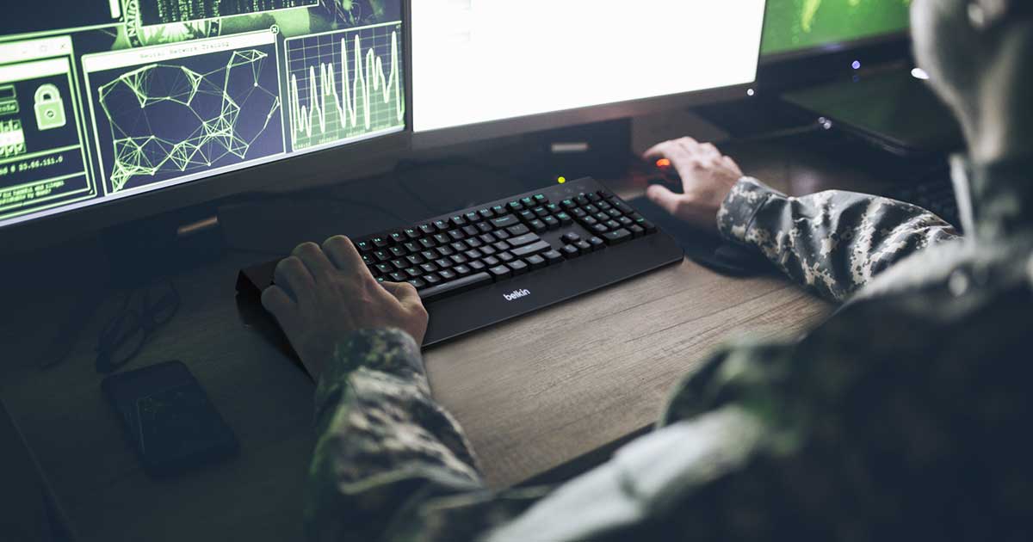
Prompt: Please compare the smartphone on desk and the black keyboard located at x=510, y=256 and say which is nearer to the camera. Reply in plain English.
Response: Should be the smartphone on desk.

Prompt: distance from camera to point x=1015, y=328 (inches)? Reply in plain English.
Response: It's about 24.5 in away.

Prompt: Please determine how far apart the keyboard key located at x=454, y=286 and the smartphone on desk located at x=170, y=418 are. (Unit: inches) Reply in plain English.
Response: Close to 10.9 in.

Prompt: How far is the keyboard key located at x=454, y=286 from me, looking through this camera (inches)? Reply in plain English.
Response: 40.5 in.

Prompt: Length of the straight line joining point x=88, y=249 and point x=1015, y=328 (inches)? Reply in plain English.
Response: Estimated: 31.9 in.

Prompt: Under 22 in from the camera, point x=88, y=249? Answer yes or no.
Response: No.

